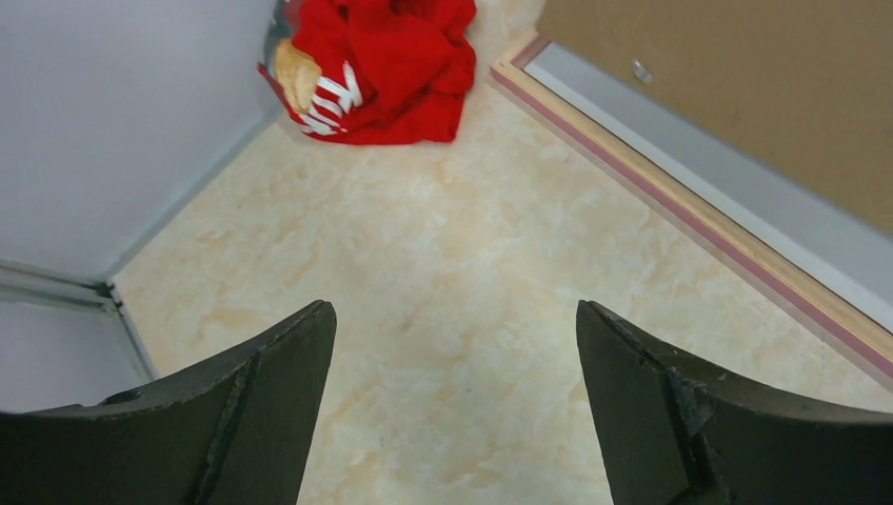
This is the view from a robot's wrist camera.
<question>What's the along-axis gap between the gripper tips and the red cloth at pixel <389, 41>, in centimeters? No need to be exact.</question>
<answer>32 cm</answer>
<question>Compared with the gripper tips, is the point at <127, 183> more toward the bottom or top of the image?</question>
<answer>top</answer>
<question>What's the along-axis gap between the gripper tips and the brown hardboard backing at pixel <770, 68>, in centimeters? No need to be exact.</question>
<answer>21 cm</answer>
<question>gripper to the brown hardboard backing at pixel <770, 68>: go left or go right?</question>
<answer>right</answer>
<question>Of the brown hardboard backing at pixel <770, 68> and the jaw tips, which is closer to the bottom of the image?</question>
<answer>the jaw tips</answer>
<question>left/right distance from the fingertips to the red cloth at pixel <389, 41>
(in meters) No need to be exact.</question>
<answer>left 0.06 m</answer>
